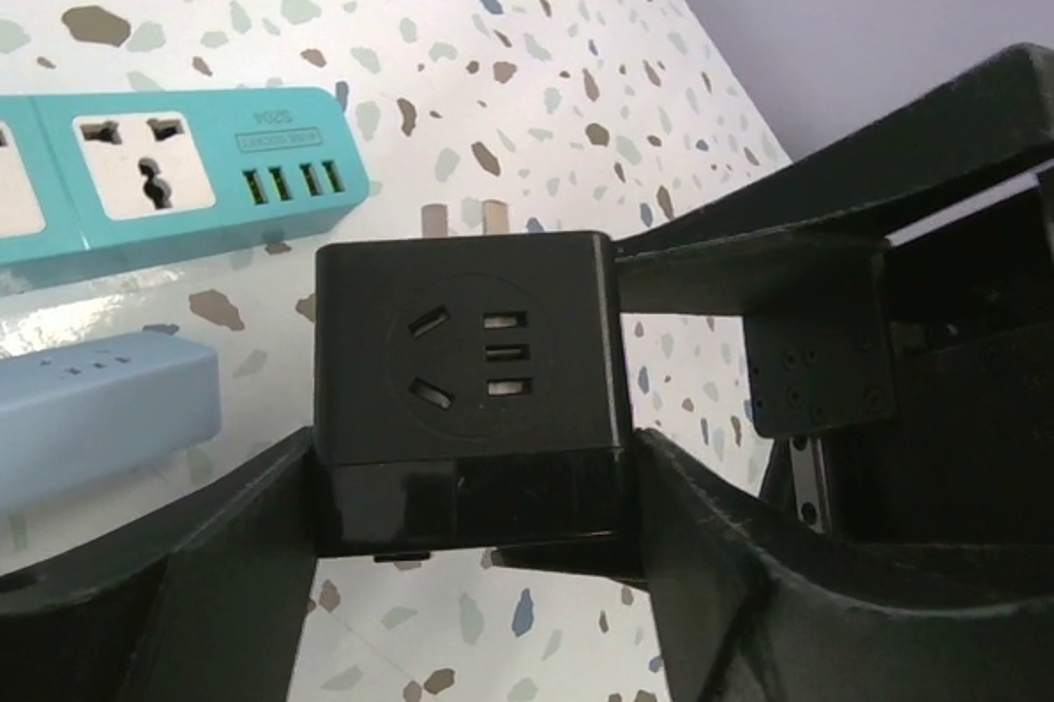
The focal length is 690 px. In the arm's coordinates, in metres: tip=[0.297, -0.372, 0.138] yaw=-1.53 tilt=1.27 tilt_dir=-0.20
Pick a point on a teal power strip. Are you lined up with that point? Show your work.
Teal power strip: at (66, 187)
Spot straight below the gripper: (479, 440)
Error right in the image ≈ -0.081 m
Error up in the image ≈ 0.078 m
Image right, in the arm's axes = (cos(yaw), sin(yaw)) = (cos(-1.53), sin(-1.53)) = (0.041, -0.999)
Image up, in the arm's axes = (-sin(yaw), cos(yaw)) = (0.999, 0.041)
Move = error right × image right + error up × image up = -0.081 × (0.041, -0.999) + 0.078 × (0.999, 0.041) = (0.075, 0.084) m
Target = tip + move = (0.297, -0.372) + (0.075, 0.084) = (0.372, -0.288) m
Length of the move = √(0.075² + 0.084²) = 0.113 m
Lined up (within 0.02 m)? 0.113 ≥ 0.02, so no
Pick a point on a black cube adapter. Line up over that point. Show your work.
Black cube adapter: at (474, 413)
Spot straight below the gripper: (479, 440)
Error right in the image ≈ -0.015 m
Error up in the image ≈ 0.001 m
Image right, in the arm's axes = (cos(yaw), sin(yaw)) = (cos(-1.53), sin(-1.53)) = (0.041, -0.999)
Image up, in the arm's axes = (-sin(yaw), cos(yaw)) = (0.999, 0.041)
Move = error right × image right + error up × image up = -0.015 × (0.041, -0.999) + 0.001 × (0.999, 0.041) = (0.000, 0.015) m
Target = tip + move = (0.297, -0.372) + (0.000, 0.015) = (0.297, -0.357) m
Length of the move = √(0.000² + 0.015²) = 0.015 m
Already lined up (within 0.02 m)? 0.015 < 0.02, so yes
